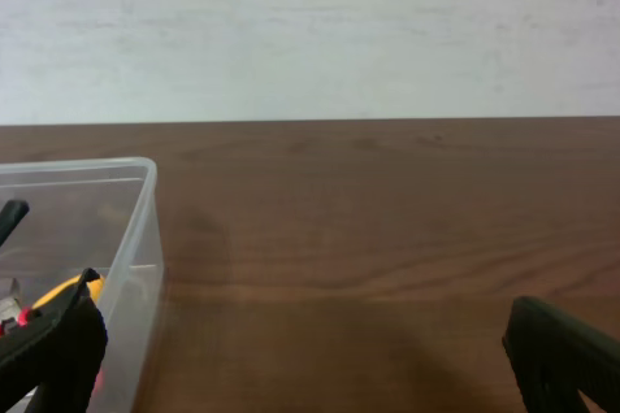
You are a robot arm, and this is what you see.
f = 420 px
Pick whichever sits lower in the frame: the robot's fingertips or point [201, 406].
In the frame, point [201, 406] appears lower than the robot's fingertips.
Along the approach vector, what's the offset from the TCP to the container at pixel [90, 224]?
0.214m or so.
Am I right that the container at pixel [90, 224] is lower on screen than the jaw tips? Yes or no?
No.
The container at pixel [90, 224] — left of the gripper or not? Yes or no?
yes
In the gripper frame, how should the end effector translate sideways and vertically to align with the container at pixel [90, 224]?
Move the gripper 0.169m left and 0.100m down.
